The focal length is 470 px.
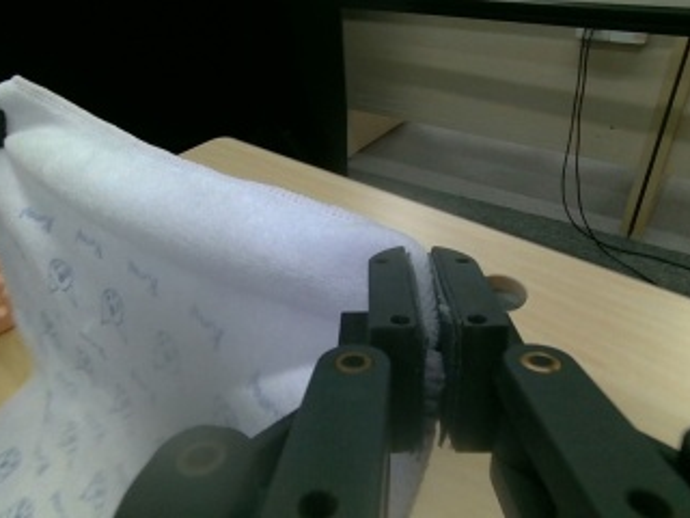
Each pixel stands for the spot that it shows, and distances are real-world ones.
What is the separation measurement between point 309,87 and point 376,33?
385mm

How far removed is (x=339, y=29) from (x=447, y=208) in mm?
696

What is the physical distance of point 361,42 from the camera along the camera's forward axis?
5.384 feet

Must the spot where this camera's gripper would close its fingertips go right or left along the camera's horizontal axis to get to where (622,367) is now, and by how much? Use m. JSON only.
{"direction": "right", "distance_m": 0.193}

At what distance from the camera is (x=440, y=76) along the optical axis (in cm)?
152.4

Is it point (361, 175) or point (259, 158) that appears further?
point (361, 175)

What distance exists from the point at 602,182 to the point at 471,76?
23.67 inches

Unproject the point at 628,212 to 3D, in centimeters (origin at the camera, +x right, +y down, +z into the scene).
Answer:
(87.6, -14.3, 138.4)

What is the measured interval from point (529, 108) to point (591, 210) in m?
0.407

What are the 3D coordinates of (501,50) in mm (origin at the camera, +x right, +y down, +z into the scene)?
(463, -616, 1353)

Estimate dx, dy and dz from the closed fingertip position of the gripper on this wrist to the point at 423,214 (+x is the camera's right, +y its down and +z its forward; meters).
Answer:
(0.074, -0.057, 0.421)

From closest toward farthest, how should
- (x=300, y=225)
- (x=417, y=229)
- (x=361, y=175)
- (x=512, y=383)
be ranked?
(x=512, y=383) → (x=300, y=225) → (x=417, y=229) → (x=361, y=175)

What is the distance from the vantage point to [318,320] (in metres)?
0.134

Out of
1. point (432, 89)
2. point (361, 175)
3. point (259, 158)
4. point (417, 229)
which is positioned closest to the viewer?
point (417, 229)

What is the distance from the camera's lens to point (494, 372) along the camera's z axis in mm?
73

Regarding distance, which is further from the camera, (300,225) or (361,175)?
(361,175)

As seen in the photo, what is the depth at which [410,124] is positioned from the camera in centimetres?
227.9

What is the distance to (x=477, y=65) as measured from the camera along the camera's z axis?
1426mm

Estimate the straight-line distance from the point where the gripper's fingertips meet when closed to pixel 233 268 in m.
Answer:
0.065

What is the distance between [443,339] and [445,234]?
42.6 centimetres

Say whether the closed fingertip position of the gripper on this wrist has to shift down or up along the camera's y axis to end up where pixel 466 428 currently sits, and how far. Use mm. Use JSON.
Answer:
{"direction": "down", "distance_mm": 22}

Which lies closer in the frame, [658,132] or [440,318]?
[440,318]

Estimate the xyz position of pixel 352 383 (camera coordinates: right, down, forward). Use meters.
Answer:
(0.001, 0.017, 0.065)

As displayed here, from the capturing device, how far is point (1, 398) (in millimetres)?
402

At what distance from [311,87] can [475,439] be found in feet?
4.707

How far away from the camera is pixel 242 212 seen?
0.151 m

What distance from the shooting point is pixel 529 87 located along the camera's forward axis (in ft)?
4.465
